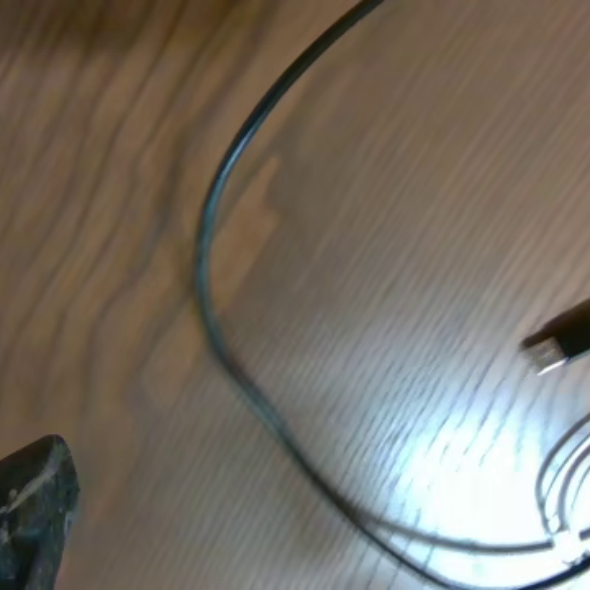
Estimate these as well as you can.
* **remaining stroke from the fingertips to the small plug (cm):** 14.5
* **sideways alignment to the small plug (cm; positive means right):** 11.5
